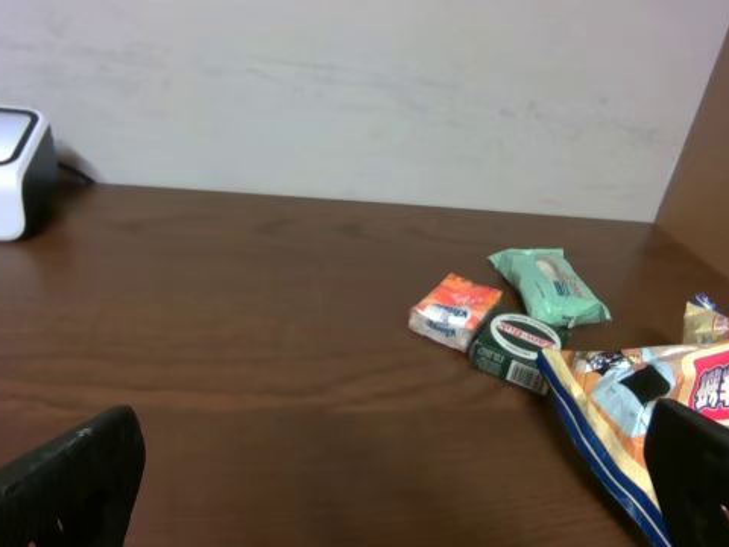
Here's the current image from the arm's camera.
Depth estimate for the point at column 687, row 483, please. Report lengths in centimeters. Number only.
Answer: 8.2
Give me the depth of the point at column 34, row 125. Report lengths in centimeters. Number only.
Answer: 46.9
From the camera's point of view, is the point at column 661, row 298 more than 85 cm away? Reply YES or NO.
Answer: NO
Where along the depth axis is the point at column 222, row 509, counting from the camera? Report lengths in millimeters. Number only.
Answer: 258
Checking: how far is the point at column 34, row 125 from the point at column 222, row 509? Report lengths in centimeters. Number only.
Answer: 40.9
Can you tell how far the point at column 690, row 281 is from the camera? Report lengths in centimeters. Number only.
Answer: 55.9
